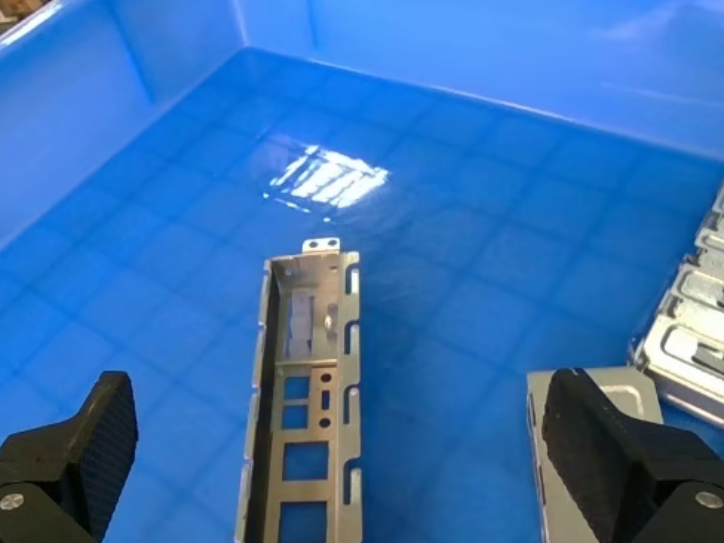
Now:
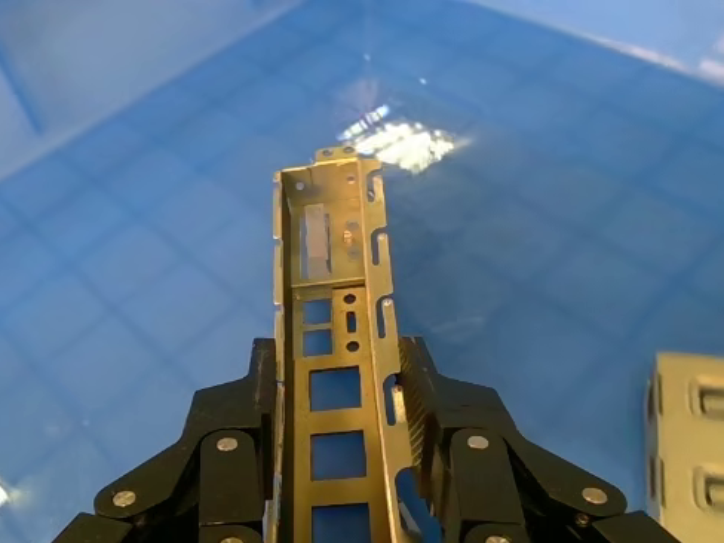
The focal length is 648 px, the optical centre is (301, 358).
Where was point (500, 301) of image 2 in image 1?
[400, 344]
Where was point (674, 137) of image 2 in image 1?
[529, 173]
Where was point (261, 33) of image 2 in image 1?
[163, 124]
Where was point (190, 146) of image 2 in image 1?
[113, 240]
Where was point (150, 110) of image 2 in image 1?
[71, 211]
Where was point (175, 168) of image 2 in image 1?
[102, 263]
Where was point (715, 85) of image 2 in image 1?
[558, 121]
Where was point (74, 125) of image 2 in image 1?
[4, 236]
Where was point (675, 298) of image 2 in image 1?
[545, 318]
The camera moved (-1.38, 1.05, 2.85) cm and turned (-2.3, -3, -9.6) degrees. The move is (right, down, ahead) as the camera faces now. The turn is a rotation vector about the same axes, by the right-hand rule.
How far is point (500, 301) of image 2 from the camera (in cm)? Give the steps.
In image 1: (400, 344)
Lens distortion: small
With the camera's turn undone = (400, 344) rotated by (2.3, 3, 9.6) degrees = (438, 338)
Parallax in x = 438 - 500 = -62 px
Pixels from centre = 438 - 301 = 137 px
Depth = (focal length × move right - pixels from centre × move ahead) / parallax = (648 × (-1.38) - 137 × 2.85) / (-62) = (-894.24 - 390.45) / (-62) = -1284.69 / (-62) = 20.7 cm
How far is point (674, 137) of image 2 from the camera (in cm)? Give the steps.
In image 1: (529, 173)
Lens distortion: small
With the camera's turn undone = (529, 173) rotated by (2.3, 3, 9.6) degrees = (602, 185)
Parallax in x = 602 - 674 = -72 px
Pixels from centre = 602 - 301 = 301 px
Depth = (focal length × move right - pixels from centre × move ahead) / parallax = (648 × (-1.38) - 301 × 2.85) / (-72) = (-894.24 - 857.85) / (-72) = -1752.09 / (-72) = 24.3 cm
